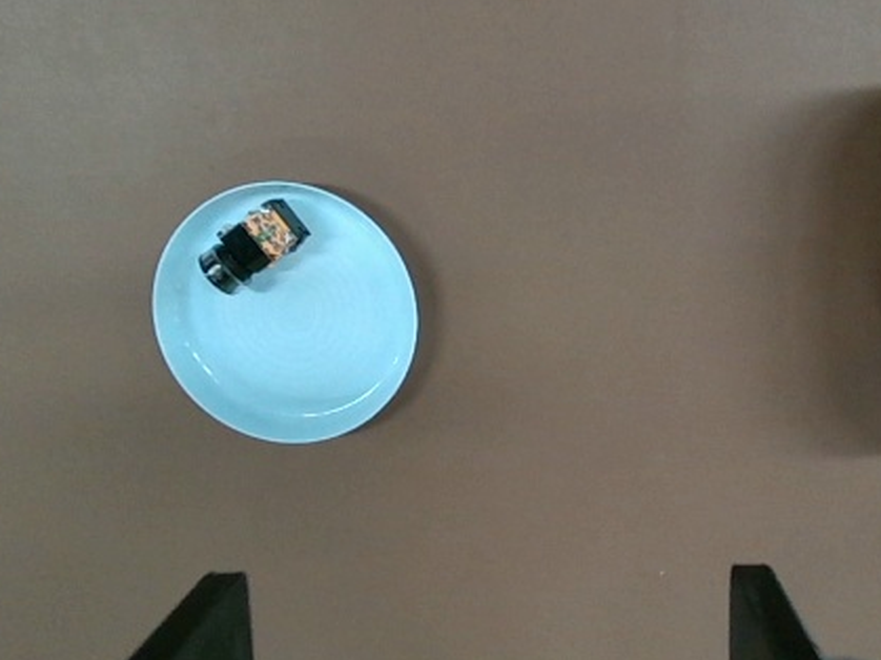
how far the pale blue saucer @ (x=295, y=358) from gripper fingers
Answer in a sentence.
The separation between the fingertips and the pale blue saucer @ (x=295, y=358) measures 44.4 centimeters.

